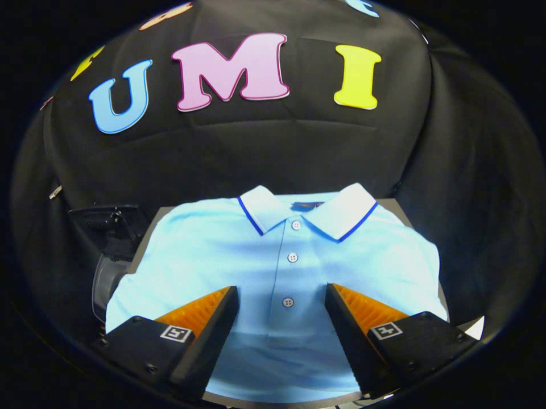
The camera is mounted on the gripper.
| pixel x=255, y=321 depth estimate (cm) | 11 |
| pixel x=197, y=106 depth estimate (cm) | 49 |
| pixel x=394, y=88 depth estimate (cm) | 42 |
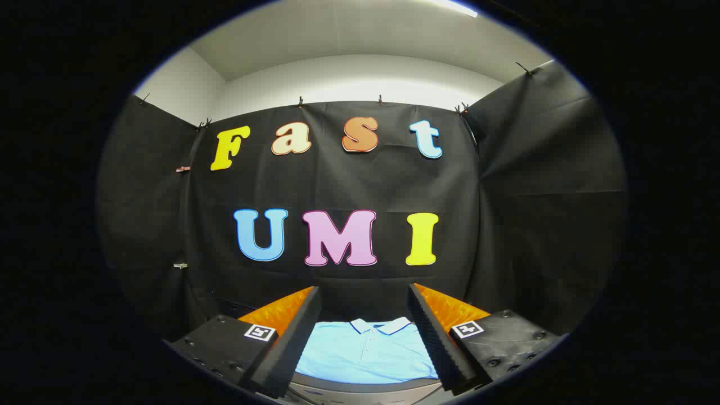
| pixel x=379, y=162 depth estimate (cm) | 92 |
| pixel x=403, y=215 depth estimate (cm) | 88 |
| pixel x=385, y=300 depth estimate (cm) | 81 |
